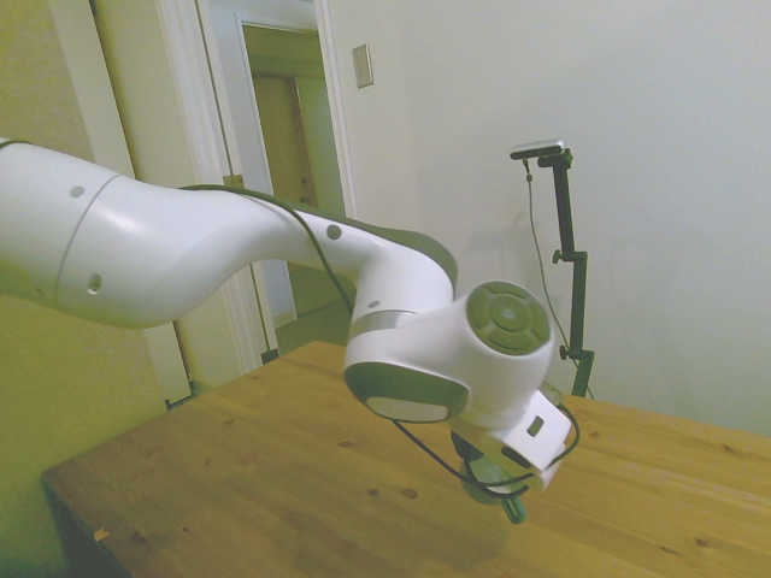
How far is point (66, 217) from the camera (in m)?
0.303
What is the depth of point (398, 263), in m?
0.438
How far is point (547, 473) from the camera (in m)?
0.467
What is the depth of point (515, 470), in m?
0.516
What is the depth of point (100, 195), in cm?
31.7
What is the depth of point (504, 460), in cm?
51.9
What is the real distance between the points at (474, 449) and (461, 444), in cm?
2.1
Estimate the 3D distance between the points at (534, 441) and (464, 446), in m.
0.154
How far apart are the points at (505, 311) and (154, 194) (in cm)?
27.4
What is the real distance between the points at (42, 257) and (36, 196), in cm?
3.8
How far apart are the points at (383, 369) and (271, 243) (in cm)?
14.9
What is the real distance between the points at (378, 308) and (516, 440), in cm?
18.6
